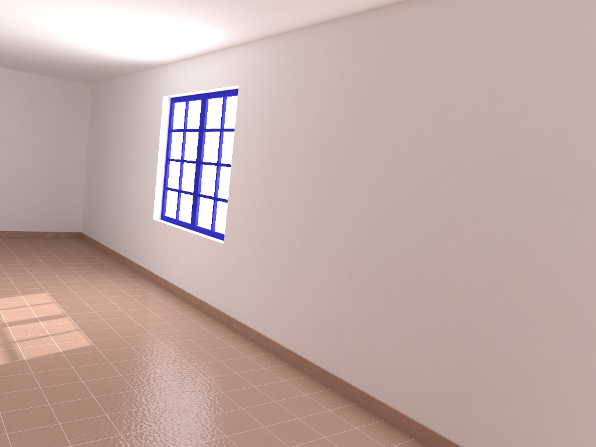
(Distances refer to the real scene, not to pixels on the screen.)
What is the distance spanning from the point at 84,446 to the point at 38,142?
6630mm

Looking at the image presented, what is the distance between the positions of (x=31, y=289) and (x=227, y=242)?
2102mm

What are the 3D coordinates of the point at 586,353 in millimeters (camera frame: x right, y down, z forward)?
(1236, 556, 2207)

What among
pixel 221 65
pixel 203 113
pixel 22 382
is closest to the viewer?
pixel 22 382

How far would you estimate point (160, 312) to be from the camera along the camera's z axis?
482 cm

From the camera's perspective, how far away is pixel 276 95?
4.12m

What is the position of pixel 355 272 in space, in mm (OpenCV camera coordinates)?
(375, 315, 3343)

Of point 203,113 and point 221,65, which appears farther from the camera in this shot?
point 203,113

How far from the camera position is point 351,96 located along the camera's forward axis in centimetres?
342

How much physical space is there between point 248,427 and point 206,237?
8.21ft

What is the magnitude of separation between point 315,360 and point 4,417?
191 centimetres

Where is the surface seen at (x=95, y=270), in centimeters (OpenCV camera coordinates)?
(-245, 57, 624)

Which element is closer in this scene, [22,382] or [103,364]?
[22,382]

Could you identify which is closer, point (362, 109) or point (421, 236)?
point (421, 236)

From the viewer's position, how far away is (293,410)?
311cm

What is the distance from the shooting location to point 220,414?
2956 millimetres

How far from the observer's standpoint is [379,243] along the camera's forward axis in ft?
10.5

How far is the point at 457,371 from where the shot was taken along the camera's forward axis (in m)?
2.71

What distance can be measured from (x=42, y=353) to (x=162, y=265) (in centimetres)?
231

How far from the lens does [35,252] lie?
6.93 m

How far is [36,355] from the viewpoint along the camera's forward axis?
350 cm

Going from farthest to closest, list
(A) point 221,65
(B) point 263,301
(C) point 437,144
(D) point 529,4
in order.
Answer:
(A) point 221,65, (B) point 263,301, (C) point 437,144, (D) point 529,4

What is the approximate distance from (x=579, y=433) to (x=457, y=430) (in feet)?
2.10
